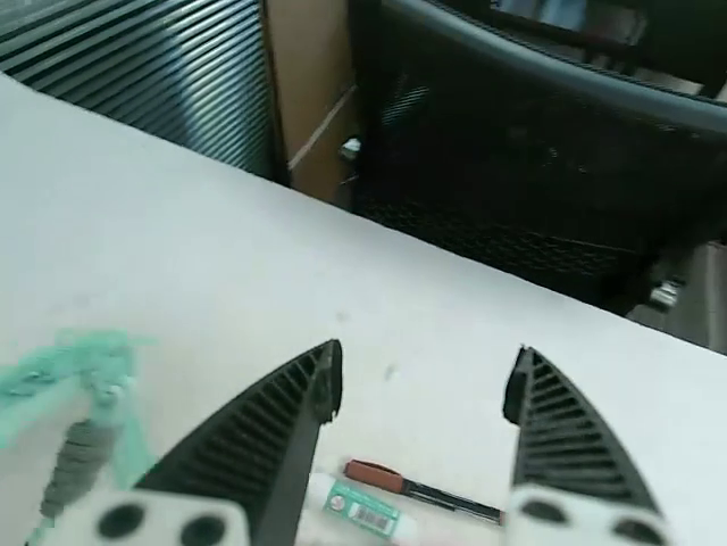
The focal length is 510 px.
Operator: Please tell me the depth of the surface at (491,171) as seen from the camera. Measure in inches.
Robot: It's roughly 23.0 inches from the lens.
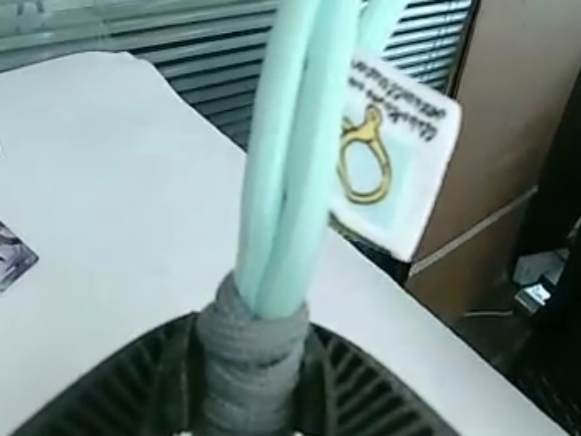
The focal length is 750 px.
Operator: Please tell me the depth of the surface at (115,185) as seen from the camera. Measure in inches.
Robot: It's roughly 24.1 inches from the lens.
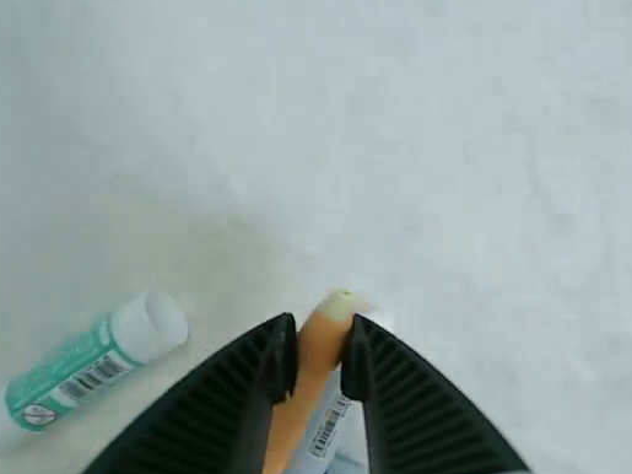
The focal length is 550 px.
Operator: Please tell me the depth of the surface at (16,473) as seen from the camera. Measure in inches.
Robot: It's roughly 8.7 inches from the lens.
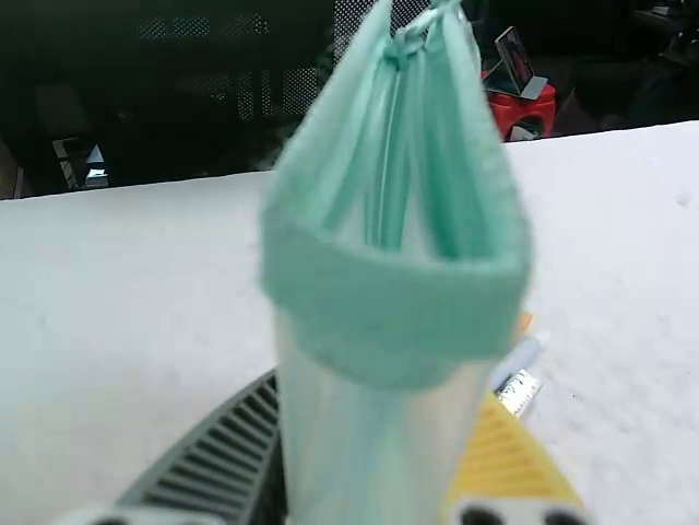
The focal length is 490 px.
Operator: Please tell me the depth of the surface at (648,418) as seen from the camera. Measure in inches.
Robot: It's roughly 11.3 inches from the lens.
